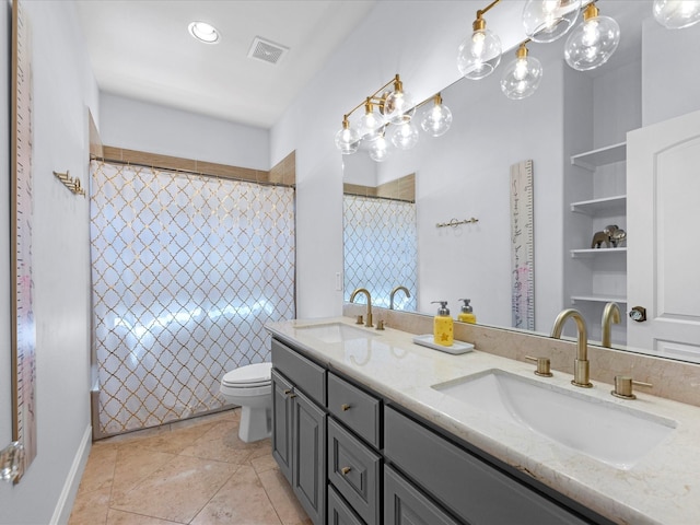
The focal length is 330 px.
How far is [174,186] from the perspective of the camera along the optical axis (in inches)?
95.1

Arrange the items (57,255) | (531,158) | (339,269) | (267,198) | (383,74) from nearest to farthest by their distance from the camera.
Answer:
(531,158) → (57,255) → (383,74) → (339,269) → (267,198)

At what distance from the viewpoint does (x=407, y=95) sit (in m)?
1.65

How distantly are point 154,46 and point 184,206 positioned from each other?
104cm

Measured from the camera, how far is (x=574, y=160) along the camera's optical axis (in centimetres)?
100

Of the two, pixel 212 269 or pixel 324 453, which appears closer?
pixel 324 453

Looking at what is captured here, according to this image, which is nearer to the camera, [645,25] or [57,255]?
[645,25]

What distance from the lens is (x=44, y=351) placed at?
1.23m

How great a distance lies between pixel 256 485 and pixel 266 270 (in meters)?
1.52

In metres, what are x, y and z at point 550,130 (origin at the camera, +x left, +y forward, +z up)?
(-0.66, 1.08, 0.43)

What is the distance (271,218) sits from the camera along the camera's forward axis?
2.77 m

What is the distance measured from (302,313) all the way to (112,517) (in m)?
1.60

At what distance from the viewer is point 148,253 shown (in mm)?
2324

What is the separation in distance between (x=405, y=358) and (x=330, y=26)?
2002mm

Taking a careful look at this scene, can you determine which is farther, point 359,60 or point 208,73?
point 208,73

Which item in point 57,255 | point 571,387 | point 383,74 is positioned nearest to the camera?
point 571,387

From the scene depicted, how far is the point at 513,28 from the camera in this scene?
1.21 metres

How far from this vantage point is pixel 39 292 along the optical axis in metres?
1.19

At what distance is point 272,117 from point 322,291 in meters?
1.84

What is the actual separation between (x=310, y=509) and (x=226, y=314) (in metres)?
1.61

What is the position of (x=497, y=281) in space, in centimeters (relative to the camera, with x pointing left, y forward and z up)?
(-56, 125, -7)

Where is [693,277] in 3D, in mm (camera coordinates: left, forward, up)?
(-838, 797, -36)

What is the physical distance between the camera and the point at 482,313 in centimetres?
129
